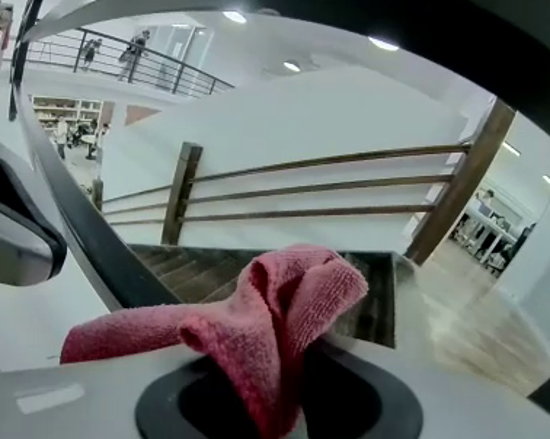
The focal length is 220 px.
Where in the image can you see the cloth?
(268, 313)

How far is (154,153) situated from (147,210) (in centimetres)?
64.2

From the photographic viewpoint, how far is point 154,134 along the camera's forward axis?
2139mm

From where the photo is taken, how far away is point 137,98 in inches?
156.07

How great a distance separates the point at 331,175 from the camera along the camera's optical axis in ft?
4.445

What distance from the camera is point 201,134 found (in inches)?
71.97

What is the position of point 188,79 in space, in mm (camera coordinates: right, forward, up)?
(-2285, 5015, 3647)

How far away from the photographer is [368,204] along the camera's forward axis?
126.8 centimetres

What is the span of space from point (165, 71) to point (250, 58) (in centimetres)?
268.7

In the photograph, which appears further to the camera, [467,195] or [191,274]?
[191,274]

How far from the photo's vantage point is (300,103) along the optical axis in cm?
138.5

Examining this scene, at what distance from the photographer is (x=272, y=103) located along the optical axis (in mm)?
1480

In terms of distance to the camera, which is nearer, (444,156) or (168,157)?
(444,156)

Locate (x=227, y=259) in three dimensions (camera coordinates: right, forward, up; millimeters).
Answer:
(-334, 1518, -280)

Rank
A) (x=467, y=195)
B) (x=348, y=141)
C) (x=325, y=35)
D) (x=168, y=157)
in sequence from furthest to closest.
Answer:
(x=325, y=35)
(x=168, y=157)
(x=348, y=141)
(x=467, y=195)

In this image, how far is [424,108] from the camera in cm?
103.7

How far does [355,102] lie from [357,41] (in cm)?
460.2

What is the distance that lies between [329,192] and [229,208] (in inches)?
32.70
